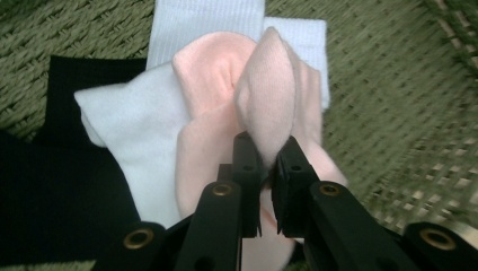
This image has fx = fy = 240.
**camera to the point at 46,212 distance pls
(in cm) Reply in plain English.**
Along the camera's viewing axis, the point at 46,212 is 13.1 cm out.

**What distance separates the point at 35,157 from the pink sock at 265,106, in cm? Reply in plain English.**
The distance from the point at 35,157 to the pink sock at 265,106 is 11.7 cm.

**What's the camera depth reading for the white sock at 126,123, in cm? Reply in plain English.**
In camera coordinates, the white sock at 126,123 has a depth of 12.8 cm.

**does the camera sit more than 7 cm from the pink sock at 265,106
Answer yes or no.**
yes

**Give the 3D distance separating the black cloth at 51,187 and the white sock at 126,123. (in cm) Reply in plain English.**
The Euclidean distance from the black cloth at 51,187 to the white sock at 126,123 measures 5.1 cm.

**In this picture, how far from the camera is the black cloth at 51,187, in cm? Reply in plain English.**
The black cloth at 51,187 appears at a camera distance of 12.7 cm.

